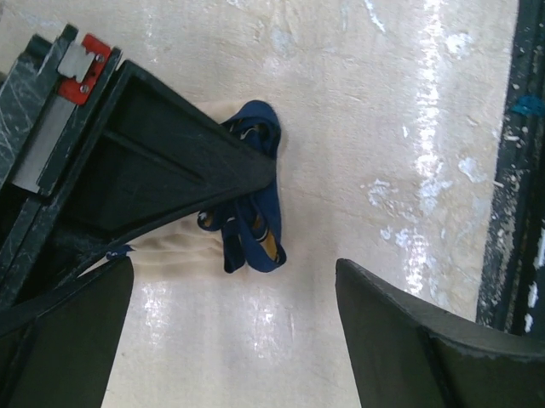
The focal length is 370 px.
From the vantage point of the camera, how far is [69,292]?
10.0cm

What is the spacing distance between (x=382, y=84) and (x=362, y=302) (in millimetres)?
110

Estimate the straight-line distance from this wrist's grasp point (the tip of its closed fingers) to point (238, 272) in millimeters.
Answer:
48

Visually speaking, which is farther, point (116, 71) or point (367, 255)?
point (367, 255)

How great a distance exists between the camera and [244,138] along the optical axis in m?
0.175

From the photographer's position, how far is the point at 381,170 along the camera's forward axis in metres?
0.182

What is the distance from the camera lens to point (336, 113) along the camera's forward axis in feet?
0.592

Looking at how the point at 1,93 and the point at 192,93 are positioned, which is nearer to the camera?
the point at 1,93

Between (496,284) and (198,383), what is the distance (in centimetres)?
16.4

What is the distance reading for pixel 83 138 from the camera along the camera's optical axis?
0.111 m

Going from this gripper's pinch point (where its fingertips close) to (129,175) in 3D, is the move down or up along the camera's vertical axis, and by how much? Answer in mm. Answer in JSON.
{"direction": "up", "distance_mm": 36}

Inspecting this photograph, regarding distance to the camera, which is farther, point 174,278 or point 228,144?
point 174,278

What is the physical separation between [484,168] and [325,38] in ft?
0.318

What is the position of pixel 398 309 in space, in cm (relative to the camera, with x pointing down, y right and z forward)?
(2.6, 3.1, 9.2)

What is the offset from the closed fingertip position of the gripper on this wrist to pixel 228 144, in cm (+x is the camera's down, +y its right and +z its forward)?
(-5.0, -0.2, 0.2)

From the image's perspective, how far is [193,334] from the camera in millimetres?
201

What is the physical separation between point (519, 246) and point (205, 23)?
187 millimetres

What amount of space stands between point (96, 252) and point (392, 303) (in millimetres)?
98

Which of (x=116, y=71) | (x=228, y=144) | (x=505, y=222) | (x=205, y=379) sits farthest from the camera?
(x=205, y=379)

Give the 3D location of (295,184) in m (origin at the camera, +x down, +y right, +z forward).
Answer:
(-0.010, 0.011, 0.186)

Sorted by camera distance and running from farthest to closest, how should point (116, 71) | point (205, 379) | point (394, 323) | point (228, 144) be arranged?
point (205, 379)
point (228, 144)
point (116, 71)
point (394, 323)

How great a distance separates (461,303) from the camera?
18.7 cm

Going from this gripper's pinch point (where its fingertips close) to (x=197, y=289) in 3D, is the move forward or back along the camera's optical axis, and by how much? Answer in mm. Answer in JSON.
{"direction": "forward", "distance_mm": 50}

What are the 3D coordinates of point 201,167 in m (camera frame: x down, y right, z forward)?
(-0.014, -0.029, 0.146)

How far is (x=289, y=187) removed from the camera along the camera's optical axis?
0.187 metres

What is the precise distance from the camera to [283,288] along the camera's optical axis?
0.193 metres
